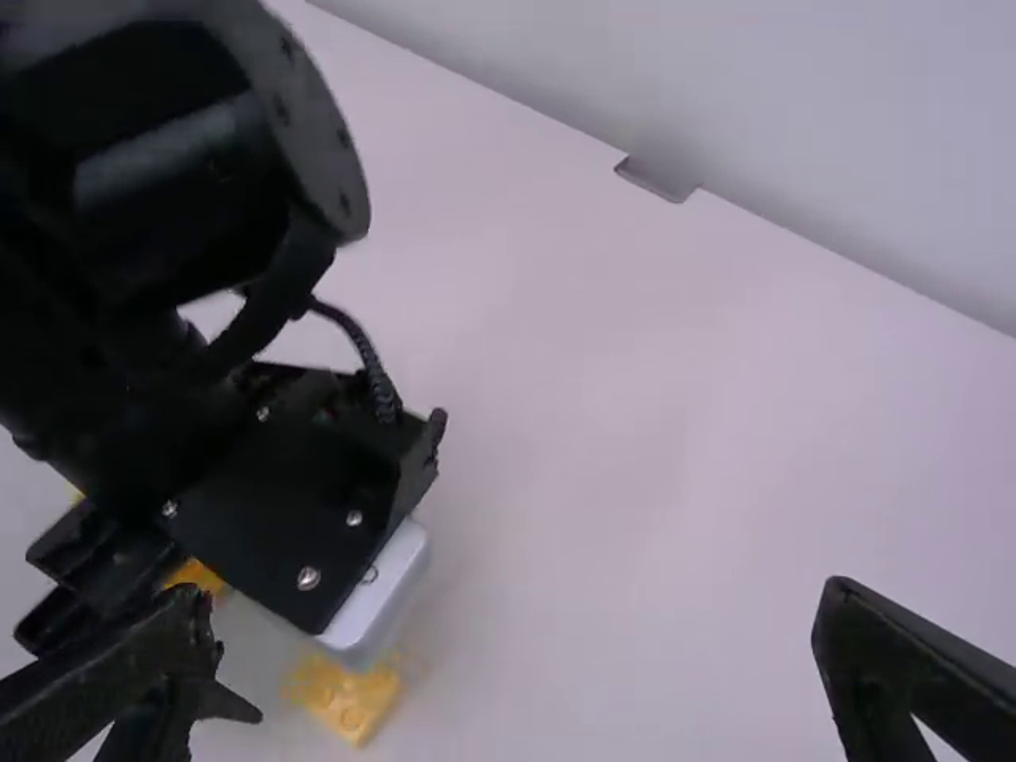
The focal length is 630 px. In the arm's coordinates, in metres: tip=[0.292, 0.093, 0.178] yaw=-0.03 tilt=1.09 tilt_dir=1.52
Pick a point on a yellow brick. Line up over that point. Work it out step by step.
Yellow brick: at (345, 699)
Going straight down, the gripper lands: below the picture
Gap right in the picture ≈ -0.069 m
Gap up in the picture ≈ 0.024 m
Picture right, in the arm's axes = (cos(yaw), sin(yaw)) = (cos(-0.03), sin(-0.03)) = (1.000, -0.030)
Picture up, in the arm's axes = (-sin(yaw), cos(yaw)) = (0.030, 1.000)
Move = gap right × picture right + gap up × picture up = -0.069 × (1.000, -0.030) + 0.024 × (0.030, 1.000) = (-0.068, 0.026) m
Target = tip + move = (0.292, 0.093) + (-0.068, 0.026) = (0.224, 0.119) m
Length of the move = √((-0.068)² + 0.026²) = 0.073 m
Lined up before moving (within 0.02 m)? 0.073 ≥ 0.02, so no
